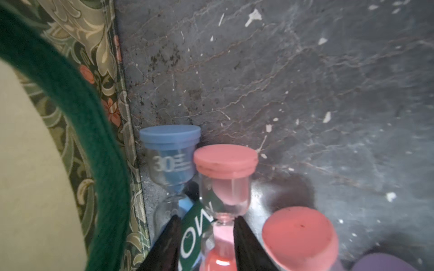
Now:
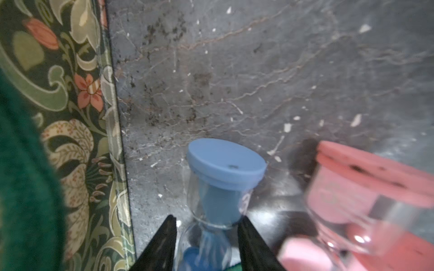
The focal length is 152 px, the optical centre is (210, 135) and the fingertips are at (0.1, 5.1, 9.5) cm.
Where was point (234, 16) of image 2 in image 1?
[216, 43]
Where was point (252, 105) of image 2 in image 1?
[237, 111]
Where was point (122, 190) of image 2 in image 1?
[138, 191]
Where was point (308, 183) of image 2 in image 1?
[292, 176]
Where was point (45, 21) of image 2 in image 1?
[86, 64]
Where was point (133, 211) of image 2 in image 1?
[147, 209]
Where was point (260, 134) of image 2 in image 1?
[246, 135]
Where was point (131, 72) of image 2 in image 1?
[140, 93]
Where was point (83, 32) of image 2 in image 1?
[104, 67]
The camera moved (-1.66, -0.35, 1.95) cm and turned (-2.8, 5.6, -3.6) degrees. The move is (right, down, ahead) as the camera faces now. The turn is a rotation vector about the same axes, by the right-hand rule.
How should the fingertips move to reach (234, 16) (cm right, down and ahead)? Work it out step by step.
In image 1: (216, 43)
Lens distortion: small
Corrected for the turn = (216, 43) rotated by (2.8, -5.6, 3.6) degrees = (207, 33)
Shift in x = 207 - 234 = -27 px
Pixels from centre = 207 - 210 = -3 px
Depth = (focal length · move right - pixels from centre · move ahead) / shift = (152 · (-1.66) - (-3) · 1.95) / (-27) = (-252.32 - (-5.85)) / (-27) = -246.47 / (-27) = 9.1 cm
Right of the camera ≈ 1.5 cm
Down from the camera ≈ -6.7 cm
Offset = (right, down, depth) - fingertips = (1.5, -6.7, 9.1) - (0.1, 5.1, 9.5) = (1.4, -11.8, -0.4) cm
Between the fingers? no
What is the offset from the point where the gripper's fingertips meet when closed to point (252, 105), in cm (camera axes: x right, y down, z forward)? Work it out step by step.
In image 1: (237, 111)
Lens distortion: small
Corrected for the turn = (237, 111) rotated by (2.8, -5.6, 3.6) degrees = (224, 105)
Shift in x = 224 - 252 = -28 px
Pixels from centre = 224 - 210 = 14 px
Depth = (focal length · move right - pixels from centre · move ahead) / shift = (152 · (-1.66) - 14 · 1.95) / (-28) = (-252.32 - 27.3) / (-28) = -279.62 / (-28) = 10.0 cm
Right of the camera ≈ 2.8 cm
Down from the camera ≈ -1.8 cm
Offset = (right, down, depth) - fingertips = (2.8, -1.8, 10.0) - (0.1, 5.1, 9.5) = (2.7, -6.9, 0.5) cm
Between the fingers? no
